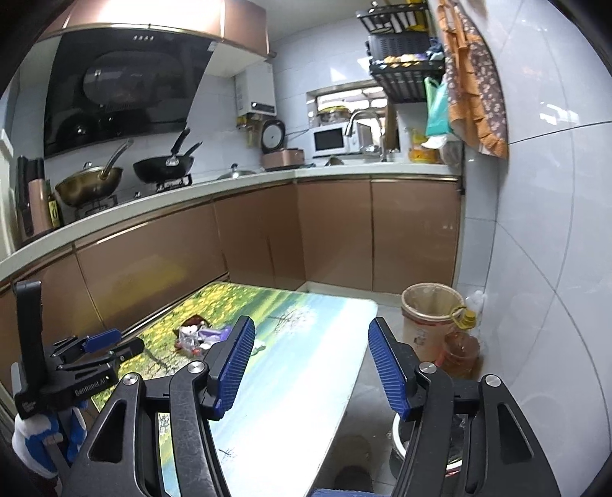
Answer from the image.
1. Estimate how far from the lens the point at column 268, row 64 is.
Roughly 1.452 m
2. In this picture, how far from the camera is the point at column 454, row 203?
Roughly 0.945 m
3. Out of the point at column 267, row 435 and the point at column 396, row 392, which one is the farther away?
The point at column 267, row 435
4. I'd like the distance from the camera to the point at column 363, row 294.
Roughly 1.391 m
